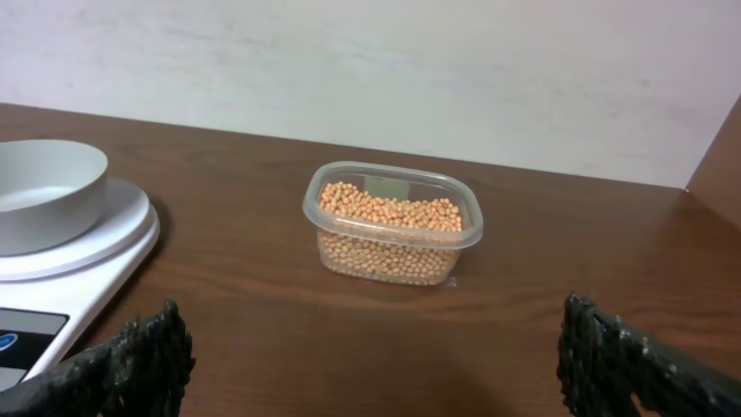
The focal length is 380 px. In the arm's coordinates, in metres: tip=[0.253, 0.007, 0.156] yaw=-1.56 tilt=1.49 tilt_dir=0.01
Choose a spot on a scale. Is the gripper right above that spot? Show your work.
Scale: pixel (60, 282)
Going straight down, the gripper lands: below the image
Error right in the image ≈ -0.217 m
Error up in the image ≈ 0.146 m
Image right, in the arm's axes = (cos(yaw), sin(yaw)) = (cos(-1.56), sin(-1.56)) = (0.011, -1.000)
Image up, in the arm's axes = (-sin(yaw), cos(yaw)) = (1.000, 0.011)
Move = error right × image right + error up × image up = -0.217 × (0.011, -1.000) + 0.146 × (1.000, 0.011) = (0.144, 0.219) m
Target = tip + move = (0.253, 0.007) + (0.144, 0.219) = (0.397, 0.226) m
Length of the move = √(0.144² + 0.219²) = 0.262 m
Lined up (within 0.02 m)? 0.262 ≥ 0.02, so no
